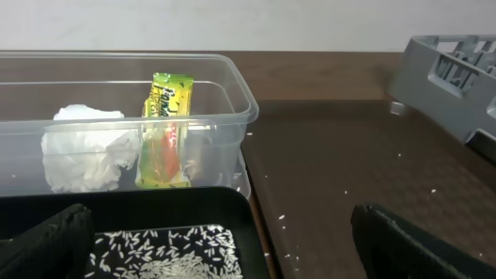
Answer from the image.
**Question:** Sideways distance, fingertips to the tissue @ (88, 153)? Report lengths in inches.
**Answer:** 4.1 inches to the left

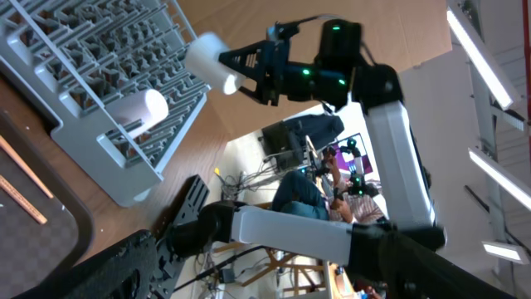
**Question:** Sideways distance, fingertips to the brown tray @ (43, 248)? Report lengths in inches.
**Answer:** 10.9 inches to the left

